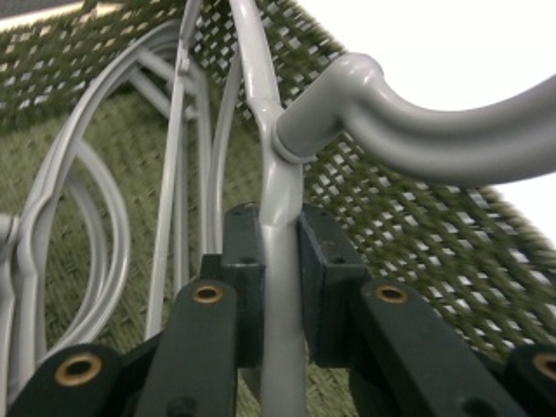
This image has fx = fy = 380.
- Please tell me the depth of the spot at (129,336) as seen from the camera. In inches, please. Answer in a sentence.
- The distance between the camera and the spot at (129,336) comes out to 8.6 inches.
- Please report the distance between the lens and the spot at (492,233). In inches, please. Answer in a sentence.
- The z-distance from the camera to the spot at (492,233) is 7.4 inches.
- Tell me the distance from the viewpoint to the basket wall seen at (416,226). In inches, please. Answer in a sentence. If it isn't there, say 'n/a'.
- By my estimate, the basket wall seen at (416,226) is 8.8 inches from the camera.
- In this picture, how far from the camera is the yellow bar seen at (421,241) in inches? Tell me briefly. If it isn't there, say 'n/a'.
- n/a
